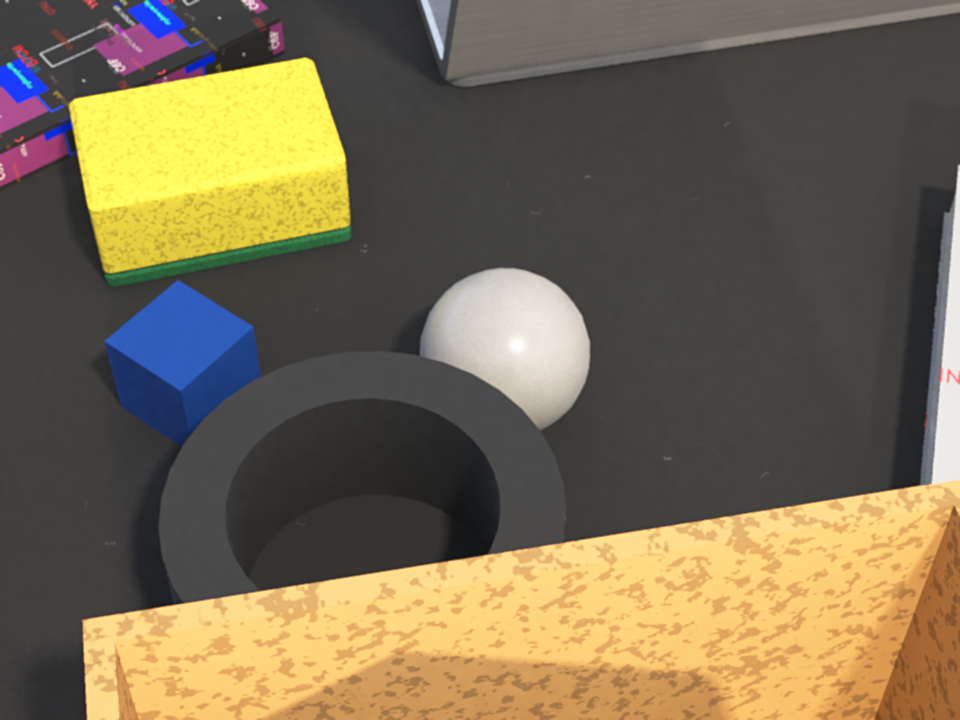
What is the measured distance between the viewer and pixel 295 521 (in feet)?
1.72

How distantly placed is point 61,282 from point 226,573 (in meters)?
0.17

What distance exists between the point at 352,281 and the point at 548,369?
0.349 ft

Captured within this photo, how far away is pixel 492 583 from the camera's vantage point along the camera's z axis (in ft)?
1.22

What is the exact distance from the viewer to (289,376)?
0.50m

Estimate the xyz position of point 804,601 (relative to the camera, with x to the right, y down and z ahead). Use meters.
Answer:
(0.077, 0.057, 0.403)

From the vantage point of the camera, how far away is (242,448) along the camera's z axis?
1.581ft

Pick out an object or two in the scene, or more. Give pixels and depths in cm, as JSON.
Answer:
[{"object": "block", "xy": [181, 360], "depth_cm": 52.3}]

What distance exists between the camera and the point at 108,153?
57.1cm

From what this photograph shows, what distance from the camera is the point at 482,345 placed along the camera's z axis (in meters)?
0.51

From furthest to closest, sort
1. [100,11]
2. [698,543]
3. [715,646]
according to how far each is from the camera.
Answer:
[100,11], [715,646], [698,543]

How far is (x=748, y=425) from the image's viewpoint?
0.55 m

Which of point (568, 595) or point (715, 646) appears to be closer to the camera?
point (568, 595)

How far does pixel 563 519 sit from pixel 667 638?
0.07m

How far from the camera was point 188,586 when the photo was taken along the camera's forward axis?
0.45m

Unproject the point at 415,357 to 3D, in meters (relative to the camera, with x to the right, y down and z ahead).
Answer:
(-0.019, -0.001, 0.504)

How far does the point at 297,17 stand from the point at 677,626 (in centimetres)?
36.5

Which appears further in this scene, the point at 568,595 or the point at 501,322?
the point at 501,322
